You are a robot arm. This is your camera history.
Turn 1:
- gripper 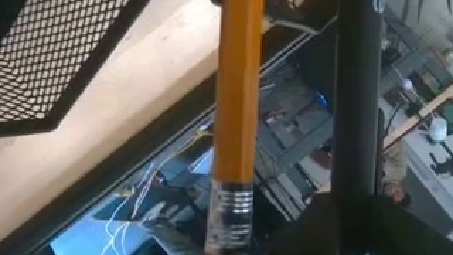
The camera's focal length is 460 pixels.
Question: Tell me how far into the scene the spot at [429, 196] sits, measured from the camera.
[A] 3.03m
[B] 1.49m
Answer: A

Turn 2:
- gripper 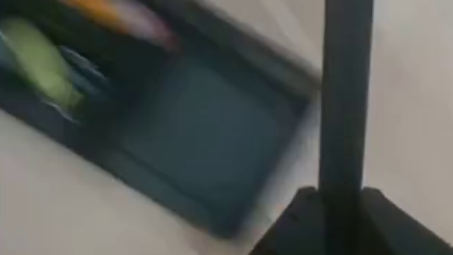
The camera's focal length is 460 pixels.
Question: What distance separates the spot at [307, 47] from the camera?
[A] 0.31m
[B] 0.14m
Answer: A

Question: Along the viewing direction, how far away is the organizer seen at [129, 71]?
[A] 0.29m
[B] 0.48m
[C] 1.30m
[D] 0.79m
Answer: A

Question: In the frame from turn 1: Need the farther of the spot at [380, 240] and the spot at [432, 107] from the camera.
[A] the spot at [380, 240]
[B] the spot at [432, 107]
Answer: B

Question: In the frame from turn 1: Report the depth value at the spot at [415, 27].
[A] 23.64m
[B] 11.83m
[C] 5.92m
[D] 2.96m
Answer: D

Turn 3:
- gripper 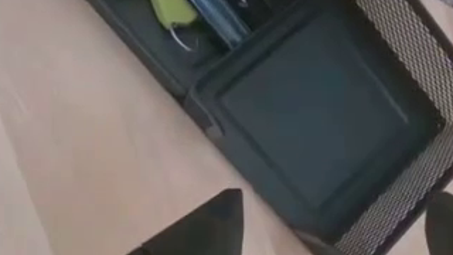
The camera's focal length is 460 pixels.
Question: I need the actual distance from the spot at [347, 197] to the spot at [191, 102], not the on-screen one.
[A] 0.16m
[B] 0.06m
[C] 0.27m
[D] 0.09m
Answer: D

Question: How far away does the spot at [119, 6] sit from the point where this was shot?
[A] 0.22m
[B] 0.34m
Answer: A

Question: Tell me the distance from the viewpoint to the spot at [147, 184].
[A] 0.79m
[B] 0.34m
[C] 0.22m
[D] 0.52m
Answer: C

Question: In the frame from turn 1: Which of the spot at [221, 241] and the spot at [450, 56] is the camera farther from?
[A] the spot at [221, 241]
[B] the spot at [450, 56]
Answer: B

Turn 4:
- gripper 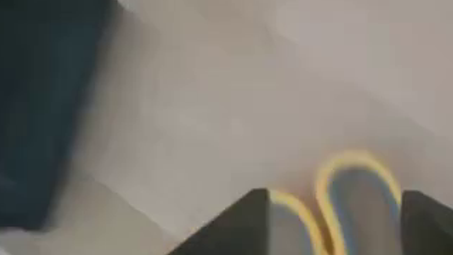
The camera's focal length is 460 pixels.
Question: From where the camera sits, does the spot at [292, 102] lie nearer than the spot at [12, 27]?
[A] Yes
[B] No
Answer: A

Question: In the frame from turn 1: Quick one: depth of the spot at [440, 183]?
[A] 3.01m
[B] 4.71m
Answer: A

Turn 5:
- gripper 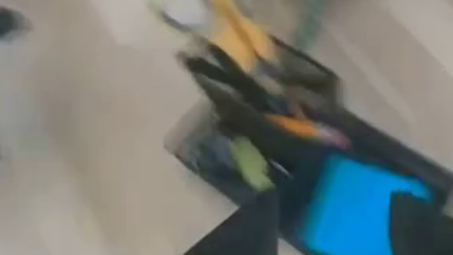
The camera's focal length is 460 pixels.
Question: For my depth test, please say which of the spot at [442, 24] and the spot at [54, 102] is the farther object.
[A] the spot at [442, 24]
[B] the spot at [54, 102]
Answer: B

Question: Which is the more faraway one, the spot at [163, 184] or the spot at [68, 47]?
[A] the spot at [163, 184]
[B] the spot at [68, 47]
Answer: B

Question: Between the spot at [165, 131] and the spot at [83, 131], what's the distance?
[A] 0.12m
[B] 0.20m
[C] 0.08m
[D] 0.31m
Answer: C

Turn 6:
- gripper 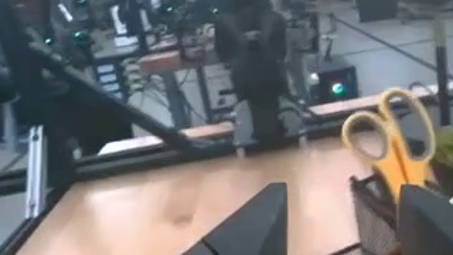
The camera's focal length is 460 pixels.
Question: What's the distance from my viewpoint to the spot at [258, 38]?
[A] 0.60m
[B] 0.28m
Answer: A

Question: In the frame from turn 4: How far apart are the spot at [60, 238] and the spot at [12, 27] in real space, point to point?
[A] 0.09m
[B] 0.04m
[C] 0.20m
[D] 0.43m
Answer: A

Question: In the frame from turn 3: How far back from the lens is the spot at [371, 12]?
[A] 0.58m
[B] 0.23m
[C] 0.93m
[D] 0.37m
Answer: B

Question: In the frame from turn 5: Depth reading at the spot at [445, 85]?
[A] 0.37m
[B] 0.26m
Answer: A

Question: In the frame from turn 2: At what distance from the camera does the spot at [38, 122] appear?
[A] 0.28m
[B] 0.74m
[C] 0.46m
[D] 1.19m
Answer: A

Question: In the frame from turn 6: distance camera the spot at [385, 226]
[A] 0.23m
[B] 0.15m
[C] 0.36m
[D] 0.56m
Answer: C

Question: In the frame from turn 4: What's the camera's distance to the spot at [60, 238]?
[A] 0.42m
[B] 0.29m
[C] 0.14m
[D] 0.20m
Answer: D

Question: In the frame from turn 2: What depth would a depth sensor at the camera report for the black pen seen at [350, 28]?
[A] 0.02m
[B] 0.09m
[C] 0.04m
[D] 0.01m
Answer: B

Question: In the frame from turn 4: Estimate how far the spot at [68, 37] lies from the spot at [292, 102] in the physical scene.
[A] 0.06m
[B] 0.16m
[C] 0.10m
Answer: C

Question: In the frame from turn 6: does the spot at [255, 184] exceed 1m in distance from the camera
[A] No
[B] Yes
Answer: A

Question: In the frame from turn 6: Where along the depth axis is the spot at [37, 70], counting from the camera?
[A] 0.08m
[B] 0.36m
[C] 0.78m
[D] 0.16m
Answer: C

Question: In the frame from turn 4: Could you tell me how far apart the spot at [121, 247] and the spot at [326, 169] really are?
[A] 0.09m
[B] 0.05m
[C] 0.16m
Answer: A

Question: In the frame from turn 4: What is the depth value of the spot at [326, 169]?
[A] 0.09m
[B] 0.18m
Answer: B

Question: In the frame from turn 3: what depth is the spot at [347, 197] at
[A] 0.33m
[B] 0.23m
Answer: B

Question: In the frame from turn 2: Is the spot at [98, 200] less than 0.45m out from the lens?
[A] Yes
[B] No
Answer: A

